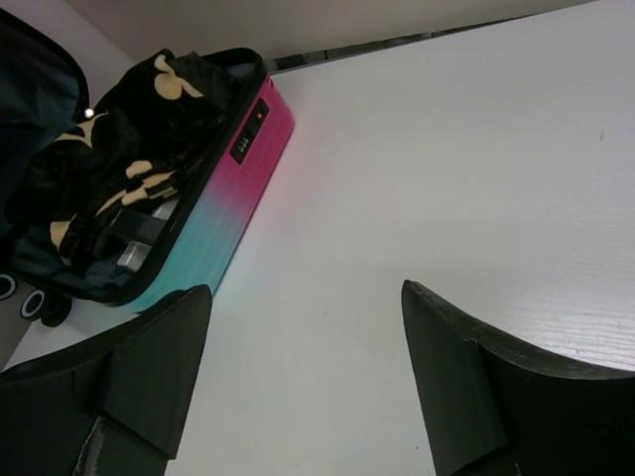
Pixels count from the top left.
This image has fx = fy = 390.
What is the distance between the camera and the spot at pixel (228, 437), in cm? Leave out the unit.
40.2
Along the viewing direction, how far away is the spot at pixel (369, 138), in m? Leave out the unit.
0.523
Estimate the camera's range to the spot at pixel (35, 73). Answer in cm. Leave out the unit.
69.3
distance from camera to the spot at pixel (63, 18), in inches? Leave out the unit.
29.9
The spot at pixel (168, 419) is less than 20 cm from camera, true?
yes
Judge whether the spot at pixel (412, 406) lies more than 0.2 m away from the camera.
yes
